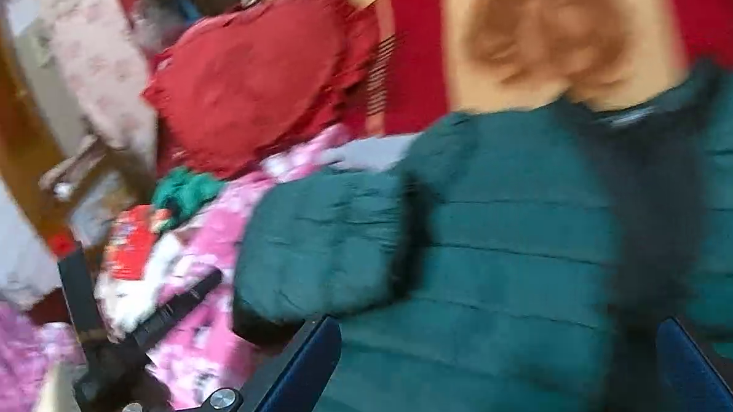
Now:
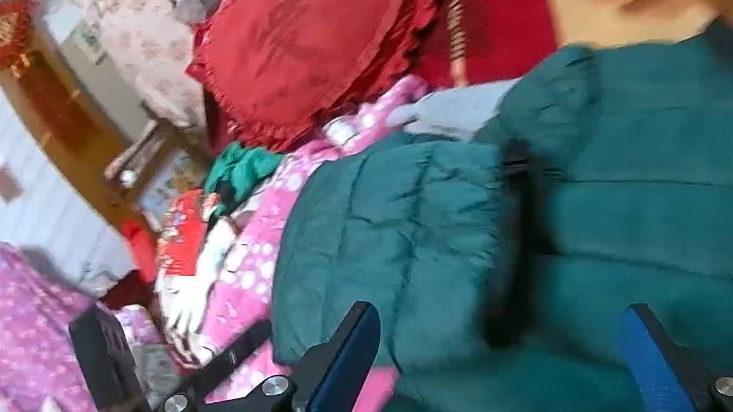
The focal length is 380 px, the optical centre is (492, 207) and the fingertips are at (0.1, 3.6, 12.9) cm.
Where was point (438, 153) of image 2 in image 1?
[361, 180]
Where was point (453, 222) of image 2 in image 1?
[370, 221]
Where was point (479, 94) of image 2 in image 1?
[388, 143]
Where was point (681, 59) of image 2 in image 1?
[530, 122]
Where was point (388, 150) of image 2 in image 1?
[324, 177]
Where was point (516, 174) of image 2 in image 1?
[412, 193]
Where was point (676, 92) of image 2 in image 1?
[524, 144]
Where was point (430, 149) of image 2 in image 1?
[356, 177]
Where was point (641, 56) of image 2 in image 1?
[504, 119]
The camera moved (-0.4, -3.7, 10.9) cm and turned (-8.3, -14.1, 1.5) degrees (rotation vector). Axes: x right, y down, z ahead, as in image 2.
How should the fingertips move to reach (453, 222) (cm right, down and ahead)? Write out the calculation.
Match in image 1: (370, 221)
Lens distortion: small
Corrected for the turn = (370, 221) rotated by (8.3, 14.1, -1.5) degrees = (467, 168)
Shift in y = 168 − 222 = -54 px
Pixels from centre = 168 − 207 = -39 px
Depth = (focal length × move down − pixels from centre × move ahead) / shift = (380 × (-3.7) − (-39) × 10.9) / (-54) = (-1406 − (-425.1)) / (-54) = -980.9 / (-54) = 18.2 cm
Right of the camera = (x − centre x) × depth / focal length = (453 − 492) × 18.2 / 380 = -1.9 cm
Down from the camera = (y − centre y) × depth / focal length = (222 − 207) × 18.2 / 380 = 0.7 cm
From the fingertips = (right, down, depth) − fingertips = (-1.9, 0.7, 18.2) − (0.1, 3.6, 12.9) = (-2.0, -2.9, 5.3) cm
Would the fingertips close on that exact spot? no
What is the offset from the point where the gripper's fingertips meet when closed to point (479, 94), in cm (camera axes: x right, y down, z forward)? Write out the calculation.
Match in image 1: (388, 143)
Lens distortion: small
Corrected for the turn = (388, 143) rotated by (8.3, 14.1, -1.5) degrees = (480, 89)
Shift in y = 89 − 94 = -5 px, too small to triangulate
Depth ≈ 33.8 cm
Right of the camera ≈ -1.1 cm
Down from the camera ≈ -10.4 cm
From the fingertips = (right, down, depth) − fingertips = (-1.1, -10.4, 33.8) − (0.1, 3.6, 12.9) = (-1.2, -14.0, 20.9) cm
Would the fingertips close on that exact spot? no
